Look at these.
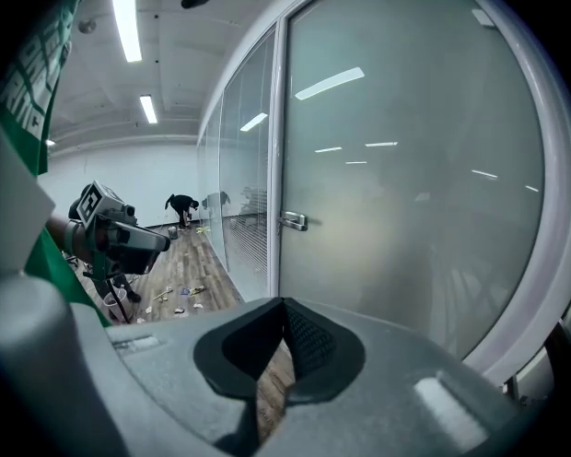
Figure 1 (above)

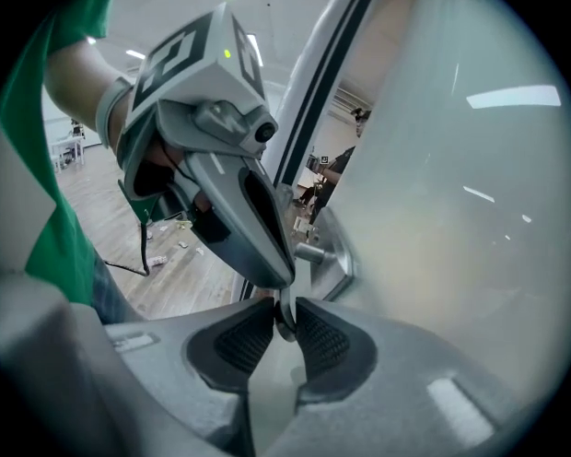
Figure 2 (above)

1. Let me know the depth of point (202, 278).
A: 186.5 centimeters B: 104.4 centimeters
B: 104.4 centimeters
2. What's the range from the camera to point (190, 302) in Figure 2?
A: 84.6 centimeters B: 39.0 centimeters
A: 84.6 centimeters
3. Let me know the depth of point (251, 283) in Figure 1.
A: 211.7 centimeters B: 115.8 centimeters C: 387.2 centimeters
B: 115.8 centimeters
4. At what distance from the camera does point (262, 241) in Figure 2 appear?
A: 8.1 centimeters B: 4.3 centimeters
A: 8.1 centimeters
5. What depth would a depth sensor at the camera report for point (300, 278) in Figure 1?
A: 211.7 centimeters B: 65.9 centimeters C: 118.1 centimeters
B: 65.9 centimeters
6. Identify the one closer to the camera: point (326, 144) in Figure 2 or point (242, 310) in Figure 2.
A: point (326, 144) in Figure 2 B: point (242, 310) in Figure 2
B: point (242, 310) in Figure 2
